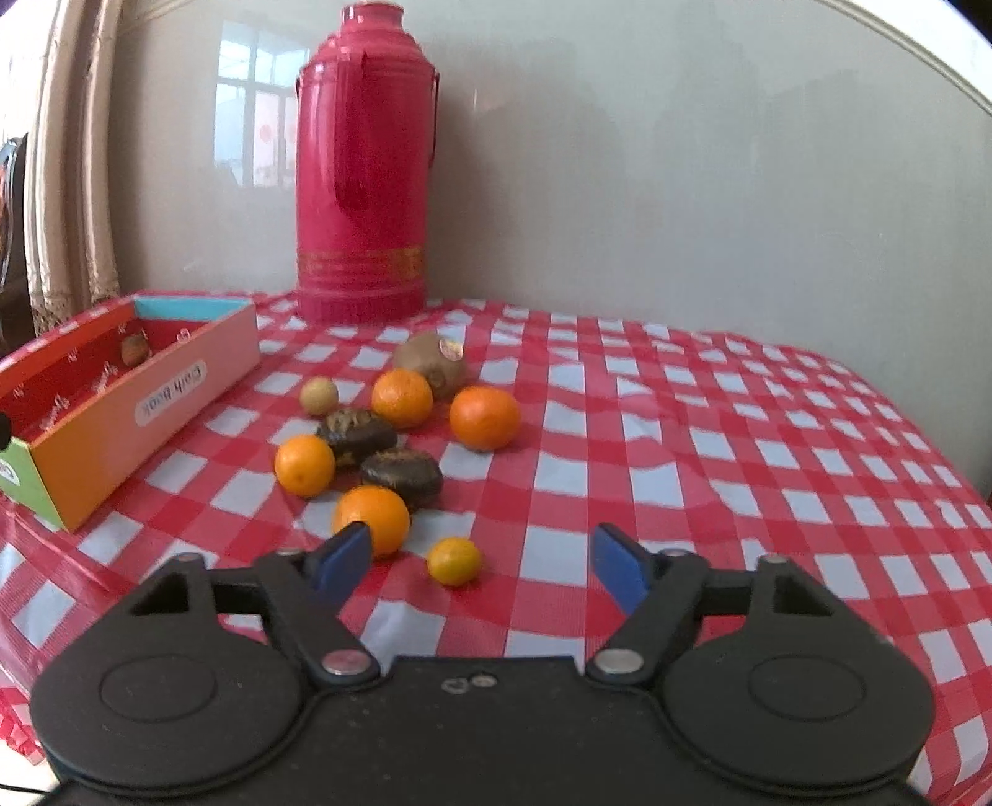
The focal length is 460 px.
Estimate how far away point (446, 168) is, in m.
0.496
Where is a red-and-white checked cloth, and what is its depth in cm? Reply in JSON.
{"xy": [731, 449], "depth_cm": 29.2}
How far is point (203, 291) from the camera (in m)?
0.573
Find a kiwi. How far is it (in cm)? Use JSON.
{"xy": [428, 354], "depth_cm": 30.6}
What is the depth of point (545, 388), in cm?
34.8
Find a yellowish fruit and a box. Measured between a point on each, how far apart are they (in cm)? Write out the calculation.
Yellowish fruit: at (452, 561), depth ≈ 17.8 cm
Box: at (94, 426), depth ≈ 18.1 cm
Gap across the image ≈ 20.6 cm
Depth gap = 18.1 - 17.8 = 0.3 cm
Straight-line distance = sqrt(gap across the image^2 + depth gap^2) = sqrt(20.6^2 + 0.3^2) = 20.6 cm
